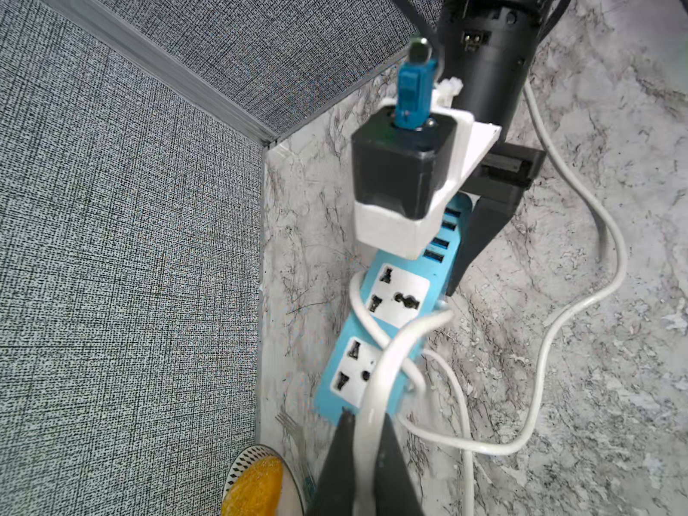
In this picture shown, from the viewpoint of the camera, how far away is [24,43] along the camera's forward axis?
0.440m

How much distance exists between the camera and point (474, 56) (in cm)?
15.0

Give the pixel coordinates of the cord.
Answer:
(579,304)

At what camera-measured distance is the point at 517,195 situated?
0.155 meters

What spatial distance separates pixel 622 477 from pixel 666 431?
56 mm

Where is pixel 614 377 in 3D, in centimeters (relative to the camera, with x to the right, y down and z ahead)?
(26.8, 11.1, 27.1)

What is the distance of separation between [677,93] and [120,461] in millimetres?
811

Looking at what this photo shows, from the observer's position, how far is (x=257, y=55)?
590 mm

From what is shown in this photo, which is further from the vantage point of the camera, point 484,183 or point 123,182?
point 123,182

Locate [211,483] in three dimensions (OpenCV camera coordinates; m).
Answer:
(-0.228, 0.366, 0.504)

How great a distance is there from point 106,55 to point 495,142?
0.666m

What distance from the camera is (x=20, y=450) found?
35.6cm

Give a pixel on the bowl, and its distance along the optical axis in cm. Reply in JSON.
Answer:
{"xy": [233, 471], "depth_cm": 50.0}

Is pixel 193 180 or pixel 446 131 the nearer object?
pixel 446 131

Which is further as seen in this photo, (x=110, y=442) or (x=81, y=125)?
(x=81, y=125)

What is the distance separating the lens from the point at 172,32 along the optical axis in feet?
1.794

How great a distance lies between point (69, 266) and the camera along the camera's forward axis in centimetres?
42.6

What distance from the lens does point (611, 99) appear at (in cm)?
32.3

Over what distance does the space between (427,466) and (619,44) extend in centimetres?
53.1

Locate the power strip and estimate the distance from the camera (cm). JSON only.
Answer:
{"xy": [400, 295], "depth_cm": 17.5}
